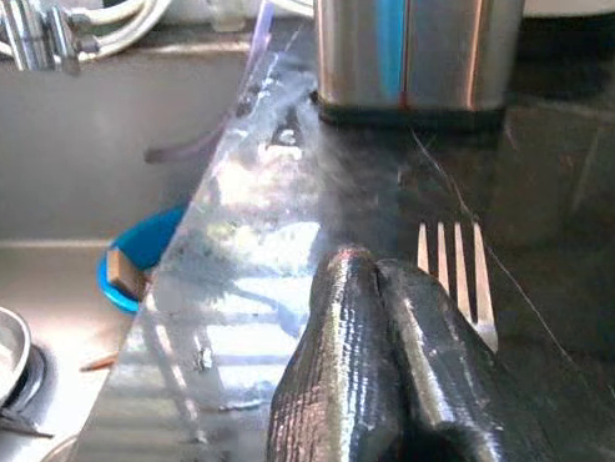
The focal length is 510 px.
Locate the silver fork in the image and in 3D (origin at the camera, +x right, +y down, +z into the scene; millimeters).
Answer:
[458, 279], at (53, 17, 172)

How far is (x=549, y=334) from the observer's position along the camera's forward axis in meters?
0.153

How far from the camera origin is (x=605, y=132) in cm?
26.3

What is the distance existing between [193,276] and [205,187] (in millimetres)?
67

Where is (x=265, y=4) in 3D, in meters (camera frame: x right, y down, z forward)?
(-0.036, -0.191, 0.424)

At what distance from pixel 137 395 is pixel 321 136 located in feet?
0.568

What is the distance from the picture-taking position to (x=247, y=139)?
281 mm

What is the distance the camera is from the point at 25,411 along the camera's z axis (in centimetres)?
43.0

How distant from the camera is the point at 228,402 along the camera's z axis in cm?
13.9

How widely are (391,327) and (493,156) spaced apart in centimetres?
20.0

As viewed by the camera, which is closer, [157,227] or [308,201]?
[308,201]

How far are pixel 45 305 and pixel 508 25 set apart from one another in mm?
516

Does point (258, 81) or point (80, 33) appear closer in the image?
point (80, 33)

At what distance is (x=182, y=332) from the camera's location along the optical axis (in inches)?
6.42

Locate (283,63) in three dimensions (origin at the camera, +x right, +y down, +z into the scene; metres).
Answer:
(-0.018, -0.126, 0.377)

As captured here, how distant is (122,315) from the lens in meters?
0.520

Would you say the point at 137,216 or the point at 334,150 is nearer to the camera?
the point at 334,150

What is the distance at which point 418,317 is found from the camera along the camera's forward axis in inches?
2.73
